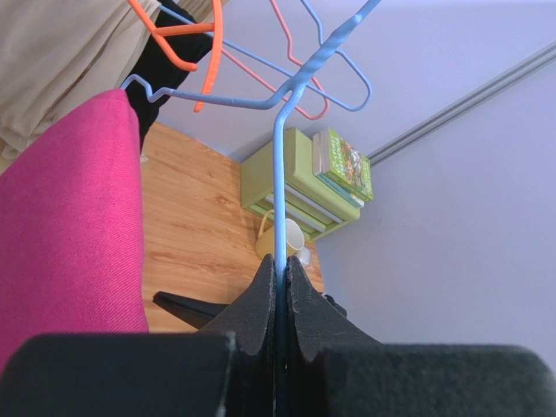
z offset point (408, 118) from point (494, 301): 20.2 cm.
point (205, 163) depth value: 94.1 cm.
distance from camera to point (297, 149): 91.0 cm.
